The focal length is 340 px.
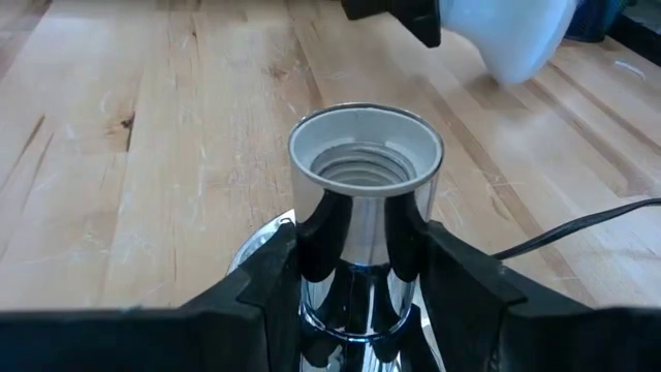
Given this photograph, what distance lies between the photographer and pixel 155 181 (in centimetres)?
19.2

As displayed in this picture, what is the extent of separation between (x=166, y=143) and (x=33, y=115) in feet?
0.30

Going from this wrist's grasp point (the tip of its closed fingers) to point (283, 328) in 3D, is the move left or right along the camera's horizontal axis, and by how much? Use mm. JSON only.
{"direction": "left", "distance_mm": 21}

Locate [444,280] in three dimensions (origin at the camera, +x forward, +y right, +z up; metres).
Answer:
(0.081, 0.028, -0.023)

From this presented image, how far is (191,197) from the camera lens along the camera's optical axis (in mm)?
187

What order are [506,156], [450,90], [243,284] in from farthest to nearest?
[450,90]
[506,156]
[243,284]

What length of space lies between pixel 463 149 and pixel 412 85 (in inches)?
3.23

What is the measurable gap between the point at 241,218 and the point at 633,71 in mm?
439

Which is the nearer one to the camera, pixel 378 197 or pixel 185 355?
pixel 185 355

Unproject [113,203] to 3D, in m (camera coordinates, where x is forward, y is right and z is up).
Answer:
(0.180, -0.117, -0.009)

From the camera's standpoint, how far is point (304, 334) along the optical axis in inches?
3.83

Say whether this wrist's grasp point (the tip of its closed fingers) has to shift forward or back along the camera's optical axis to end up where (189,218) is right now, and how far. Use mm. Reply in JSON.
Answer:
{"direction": "forward", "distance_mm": 69}

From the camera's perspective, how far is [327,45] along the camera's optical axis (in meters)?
0.32

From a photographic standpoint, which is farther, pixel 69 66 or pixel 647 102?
pixel 647 102

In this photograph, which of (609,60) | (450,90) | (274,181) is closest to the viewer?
(274,181)

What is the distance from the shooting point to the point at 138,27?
12.11 inches

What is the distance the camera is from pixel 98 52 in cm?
27.4

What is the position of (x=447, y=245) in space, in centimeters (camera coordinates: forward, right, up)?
(8.4, 2.9, -1.5)

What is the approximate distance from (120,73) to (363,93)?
19.0 centimetres

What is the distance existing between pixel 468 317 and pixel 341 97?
220 millimetres

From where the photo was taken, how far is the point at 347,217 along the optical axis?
0.254 feet

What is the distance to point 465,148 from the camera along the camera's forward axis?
0.797ft

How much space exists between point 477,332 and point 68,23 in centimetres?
39.3

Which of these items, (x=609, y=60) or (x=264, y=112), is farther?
(x=609, y=60)

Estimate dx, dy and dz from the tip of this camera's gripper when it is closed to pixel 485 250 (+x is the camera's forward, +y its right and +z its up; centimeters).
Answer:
(7.5, 7.5, -1.7)

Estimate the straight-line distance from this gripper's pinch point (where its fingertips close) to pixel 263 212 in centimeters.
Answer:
9.1

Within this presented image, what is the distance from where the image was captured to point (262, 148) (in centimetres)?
21.9
